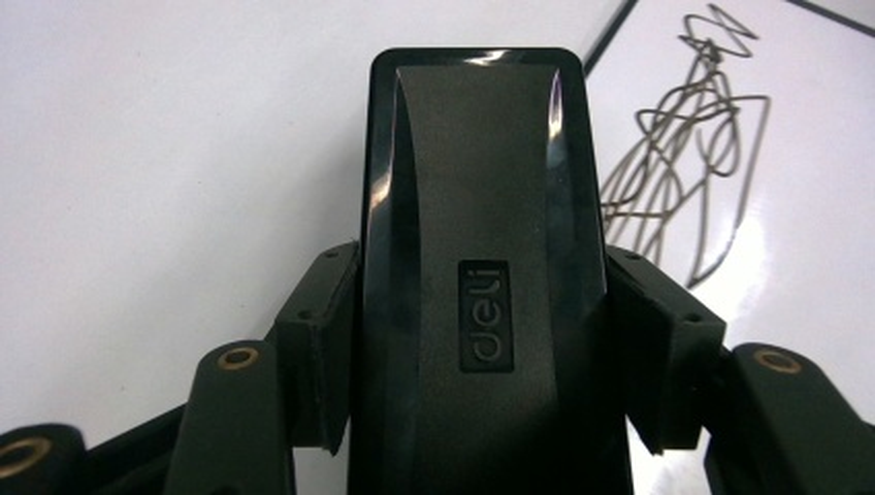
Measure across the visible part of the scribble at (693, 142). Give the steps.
Physical size ≈ 4.0 cm
Edges: (635, 115), (751, 170)
Size in the image = √((751 − 635)² + (170 − 115)²) = 128 px
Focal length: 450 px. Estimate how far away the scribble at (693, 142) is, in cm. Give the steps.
Distance = focal length × physical size ÷ size in the image = 450 × 4.0 ÷ 128 = 14.1 cm
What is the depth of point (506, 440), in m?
0.072
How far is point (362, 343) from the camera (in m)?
0.078
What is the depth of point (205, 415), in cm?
5.3
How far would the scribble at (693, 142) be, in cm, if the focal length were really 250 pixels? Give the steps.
Distance = focal length × physical size ÷ size in the image = 250 × 4.0 ÷ 128 = 7.8 cm
